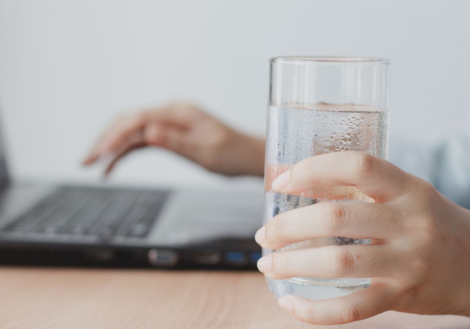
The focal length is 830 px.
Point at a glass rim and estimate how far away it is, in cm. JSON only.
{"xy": [328, 59], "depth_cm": 46.9}
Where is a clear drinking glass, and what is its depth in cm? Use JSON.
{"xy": [317, 130], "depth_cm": 46.7}
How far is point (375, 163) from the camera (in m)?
0.448
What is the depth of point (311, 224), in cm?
45.3
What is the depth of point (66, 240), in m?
0.612
